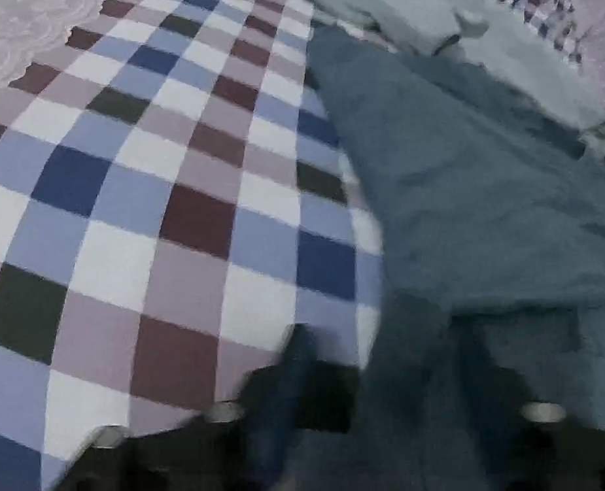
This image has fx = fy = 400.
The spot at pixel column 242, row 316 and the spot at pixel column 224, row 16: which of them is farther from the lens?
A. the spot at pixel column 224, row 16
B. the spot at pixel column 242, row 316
A.

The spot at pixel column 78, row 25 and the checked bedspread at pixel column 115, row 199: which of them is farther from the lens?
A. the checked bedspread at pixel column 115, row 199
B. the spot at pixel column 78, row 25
B.

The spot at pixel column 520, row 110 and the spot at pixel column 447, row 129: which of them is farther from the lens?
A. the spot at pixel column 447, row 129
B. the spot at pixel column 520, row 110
B.

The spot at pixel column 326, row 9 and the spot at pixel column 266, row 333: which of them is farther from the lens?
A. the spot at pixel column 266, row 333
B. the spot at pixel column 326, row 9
B.

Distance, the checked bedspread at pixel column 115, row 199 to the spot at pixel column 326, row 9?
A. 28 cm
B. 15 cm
A.

